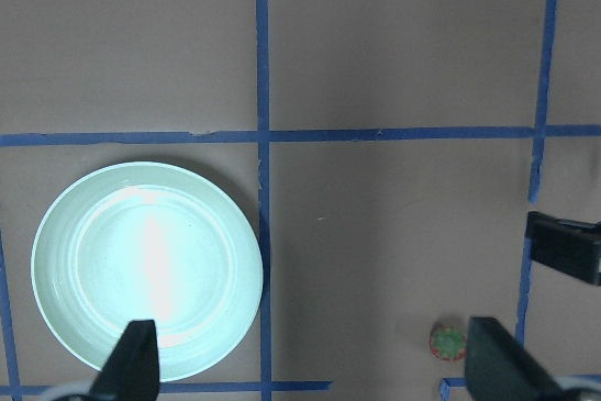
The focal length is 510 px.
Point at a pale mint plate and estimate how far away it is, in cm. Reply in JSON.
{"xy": [144, 240], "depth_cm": 45.2}
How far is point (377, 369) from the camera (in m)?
0.485
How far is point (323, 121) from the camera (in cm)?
44.0
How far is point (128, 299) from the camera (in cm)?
46.2
